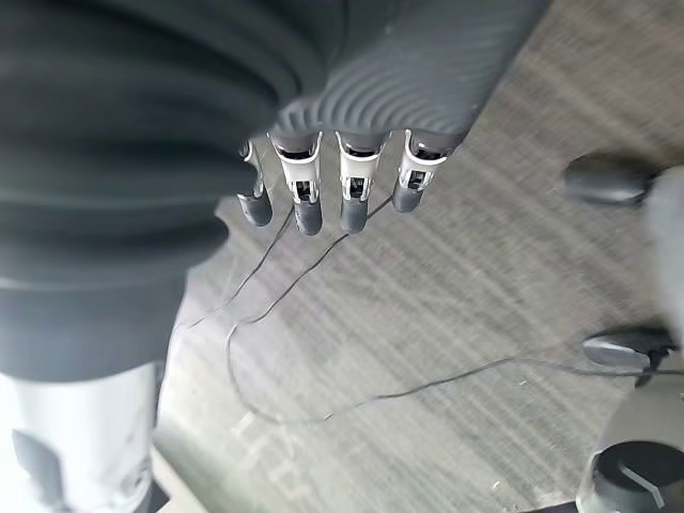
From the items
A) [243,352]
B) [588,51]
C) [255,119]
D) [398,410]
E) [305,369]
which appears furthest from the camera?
[243,352]

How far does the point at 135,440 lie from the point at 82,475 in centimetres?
1.0

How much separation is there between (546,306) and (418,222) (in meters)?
0.297

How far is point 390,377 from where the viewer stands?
3.102ft

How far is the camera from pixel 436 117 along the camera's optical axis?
0.322 feet

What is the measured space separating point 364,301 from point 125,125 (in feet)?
2.824

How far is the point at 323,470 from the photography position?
4.356 feet

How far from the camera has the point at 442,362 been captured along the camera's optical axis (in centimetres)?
83.4

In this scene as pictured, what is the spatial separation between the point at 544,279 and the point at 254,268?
78.1 centimetres

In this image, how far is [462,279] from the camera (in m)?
0.730

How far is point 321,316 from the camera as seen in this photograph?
3.300 feet

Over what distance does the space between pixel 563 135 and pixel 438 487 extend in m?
0.972

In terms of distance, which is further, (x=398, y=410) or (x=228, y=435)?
(x=228, y=435)

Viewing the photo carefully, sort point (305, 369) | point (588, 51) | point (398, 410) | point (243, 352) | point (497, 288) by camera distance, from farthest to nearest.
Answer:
point (243, 352)
point (305, 369)
point (398, 410)
point (497, 288)
point (588, 51)

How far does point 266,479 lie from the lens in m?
1.647

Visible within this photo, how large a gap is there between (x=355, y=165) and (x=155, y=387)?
11.7 cm

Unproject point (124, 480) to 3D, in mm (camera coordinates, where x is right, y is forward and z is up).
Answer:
(-42, 71, -43)

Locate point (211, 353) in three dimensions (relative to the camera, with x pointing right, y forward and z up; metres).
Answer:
(-0.498, 1.466, -0.342)

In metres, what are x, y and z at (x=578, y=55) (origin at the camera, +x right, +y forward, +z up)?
(0.383, 0.510, 0.333)

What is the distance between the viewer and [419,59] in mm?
78

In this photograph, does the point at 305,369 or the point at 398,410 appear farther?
the point at 305,369

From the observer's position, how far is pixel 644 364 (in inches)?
23.53
